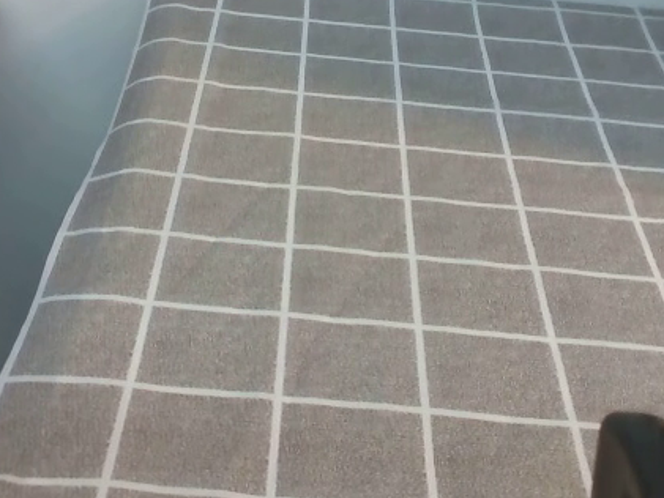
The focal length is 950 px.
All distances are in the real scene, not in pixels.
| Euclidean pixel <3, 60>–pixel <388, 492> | 48 cm. |
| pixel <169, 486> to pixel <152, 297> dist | 9 cm. |
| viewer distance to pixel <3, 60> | 66 cm. |
